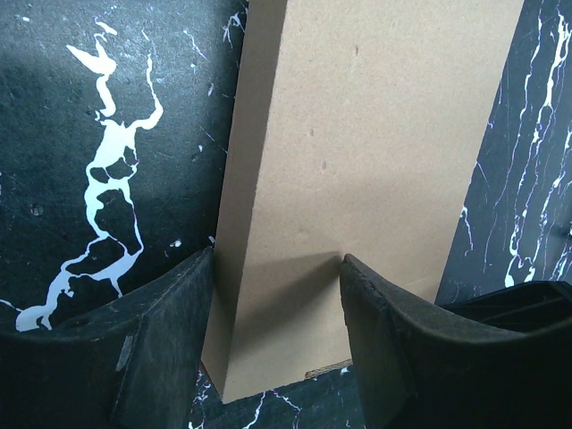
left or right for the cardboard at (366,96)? right
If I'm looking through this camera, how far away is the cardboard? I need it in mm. 132
